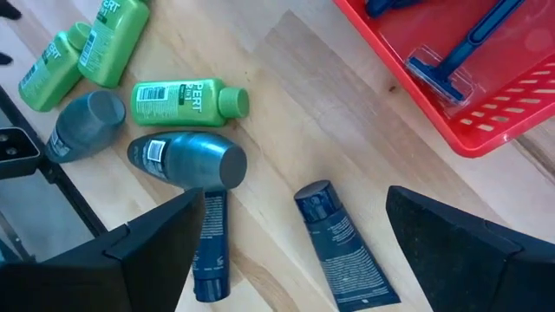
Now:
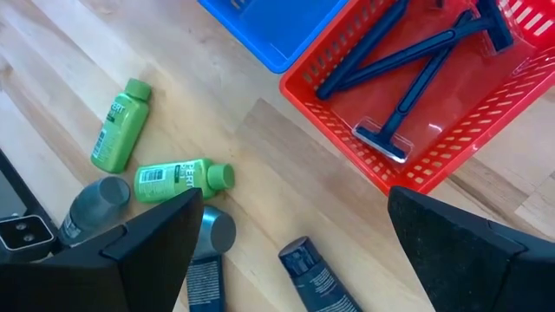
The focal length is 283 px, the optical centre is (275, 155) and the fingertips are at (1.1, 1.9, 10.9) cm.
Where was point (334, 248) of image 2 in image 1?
[356, 195]
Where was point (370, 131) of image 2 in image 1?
[424, 64]
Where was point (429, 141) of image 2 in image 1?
[498, 81]
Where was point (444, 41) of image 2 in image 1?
out of view
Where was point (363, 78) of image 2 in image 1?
out of view
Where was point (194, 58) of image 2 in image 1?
out of view
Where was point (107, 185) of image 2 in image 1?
[99, 100]
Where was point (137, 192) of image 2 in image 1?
[134, 112]
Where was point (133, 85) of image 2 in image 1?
out of view
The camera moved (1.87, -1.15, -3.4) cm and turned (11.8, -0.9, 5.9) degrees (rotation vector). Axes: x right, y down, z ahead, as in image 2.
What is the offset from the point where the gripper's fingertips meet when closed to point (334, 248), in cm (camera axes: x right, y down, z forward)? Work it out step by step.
Same point in image 1: (356, 195)
Lens distortion: small
Corrected for the turn = (356, 195) rotated by (-11.8, 0.9, -5.9) degrees = (372, 248)
Shift in x = 372 - 334 = 38 px
Pixels from centre = 372 - 275 = 97 px
Depth = (focal length * move right - pixels from centre * move ahead) / shift = (283 * 1.87 - 97 * (-3.4)) / 38 = (529.21 - (-329.8)) / 38 = 859.01 / 38 = 22.6 cm
Right of the camera = (x - centre x) * depth / focal length = (334 - 275) * 22.6 / 283 = 4.7 cm
Down from the camera = (y - centre y) * depth / focal length = (248 - 155) * 22.6 / 283 = 7.4 cm
Offset = (right, down, depth) - fingertips = (4.7, 7.4, 22.6) - (1.1, 1.9, 10.9) = (3.6, 5.5, 11.7) cm
Between the fingers? no
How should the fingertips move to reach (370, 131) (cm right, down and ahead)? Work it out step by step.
Same point in image 1: (424, 64)
Lens distortion: small
Corrected for the turn = (424, 64) rotated by (-11.8, 0.9, -5.9) degrees = (416, 110)
Shift in x = 416 - 370 = 46 px
Pixels from centre = 416 - 275 = 141 px
Depth = (focal length * move right - pixels from centre * move ahead) / shift = (283 * 1.87 - 141 * (-3.4)) / 46 = (529.21 - (-479.4)) / 46 = 1008.61 / 46 = 21.9 cm
Right of the camera = (x - centre x) * depth / focal length = (370 - 275) * 21.9 / 283 = 7.4 cm
Down from the camera = (y - centre y) * depth / focal length = (131 - 155) * 21.9 / 283 = -1.9 cm
Offset = (right, down, depth) - fingertips = (7.4, -1.9, 21.9) - (1.1, 1.9, 10.9) = (6.3, -3.8, 11.0) cm
Between the fingers? no
